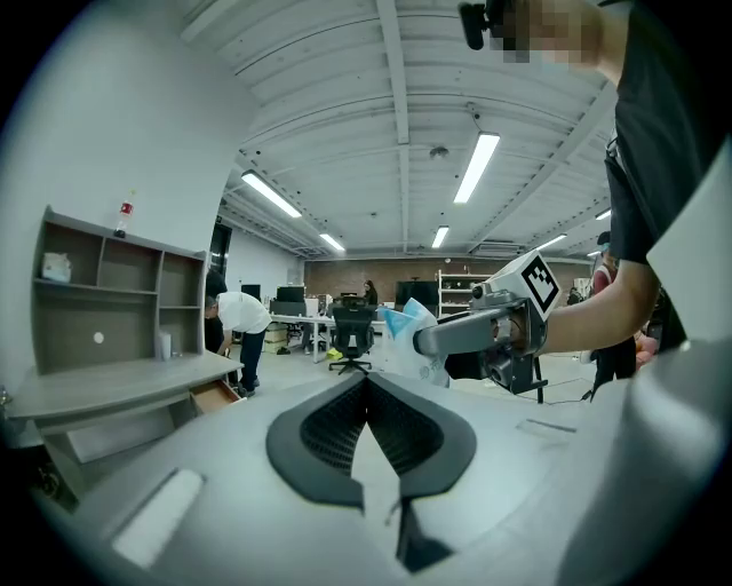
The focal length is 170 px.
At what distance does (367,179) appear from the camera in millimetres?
2370

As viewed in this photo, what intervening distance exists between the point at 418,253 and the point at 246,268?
4.634m

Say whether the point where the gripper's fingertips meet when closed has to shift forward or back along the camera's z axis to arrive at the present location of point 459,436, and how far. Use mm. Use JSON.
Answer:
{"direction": "back", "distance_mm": 69}

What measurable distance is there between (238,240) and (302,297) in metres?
2.482

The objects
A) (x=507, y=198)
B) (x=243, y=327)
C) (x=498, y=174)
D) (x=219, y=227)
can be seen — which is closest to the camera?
(x=243, y=327)

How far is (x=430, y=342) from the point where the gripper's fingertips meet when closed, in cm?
7.4

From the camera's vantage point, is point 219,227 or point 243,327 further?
point 219,227

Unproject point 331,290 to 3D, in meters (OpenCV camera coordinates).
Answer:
(-0.998, 0.058, 5.036)

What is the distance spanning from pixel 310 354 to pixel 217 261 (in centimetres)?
293.3

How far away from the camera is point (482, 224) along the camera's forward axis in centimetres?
346.9

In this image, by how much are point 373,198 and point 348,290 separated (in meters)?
2.723

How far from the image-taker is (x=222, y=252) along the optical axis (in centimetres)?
327.0

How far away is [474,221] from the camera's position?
3377 millimetres

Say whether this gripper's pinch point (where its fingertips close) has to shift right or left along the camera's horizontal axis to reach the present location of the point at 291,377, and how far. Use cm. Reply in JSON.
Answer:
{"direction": "left", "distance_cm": 101.3}

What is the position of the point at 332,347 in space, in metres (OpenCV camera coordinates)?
(-0.690, 1.254, 3.507)

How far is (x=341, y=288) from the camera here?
196.54 inches

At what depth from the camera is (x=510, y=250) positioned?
159.92 inches

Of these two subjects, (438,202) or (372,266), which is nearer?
(438,202)

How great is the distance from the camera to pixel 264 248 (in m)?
4.402

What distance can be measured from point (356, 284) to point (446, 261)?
2685 millimetres

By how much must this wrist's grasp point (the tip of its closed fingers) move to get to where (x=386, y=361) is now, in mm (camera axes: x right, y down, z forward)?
(368, 1249, 2819)

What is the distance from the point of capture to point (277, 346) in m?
3.108

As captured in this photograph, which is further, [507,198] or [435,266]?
[435,266]

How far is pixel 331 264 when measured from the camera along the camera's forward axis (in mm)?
5154

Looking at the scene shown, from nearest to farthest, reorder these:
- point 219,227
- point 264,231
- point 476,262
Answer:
point 219,227 < point 264,231 < point 476,262

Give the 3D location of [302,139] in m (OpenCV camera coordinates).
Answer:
(-0.732, -1.755, 1.589)

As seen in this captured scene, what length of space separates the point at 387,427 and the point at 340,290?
497.2 centimetres
